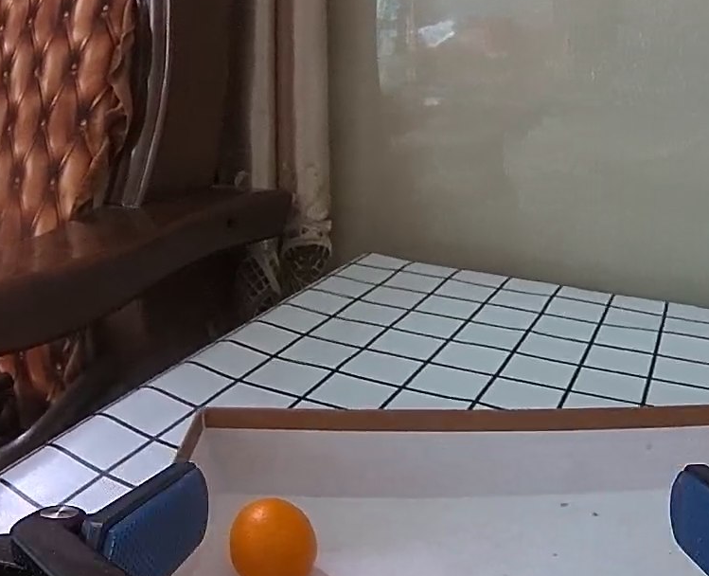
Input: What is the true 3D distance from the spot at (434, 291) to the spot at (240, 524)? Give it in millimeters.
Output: Around 359 mm
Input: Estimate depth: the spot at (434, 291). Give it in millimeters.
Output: Around 590 mm
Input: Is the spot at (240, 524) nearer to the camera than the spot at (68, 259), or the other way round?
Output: The spot at (240, 524)
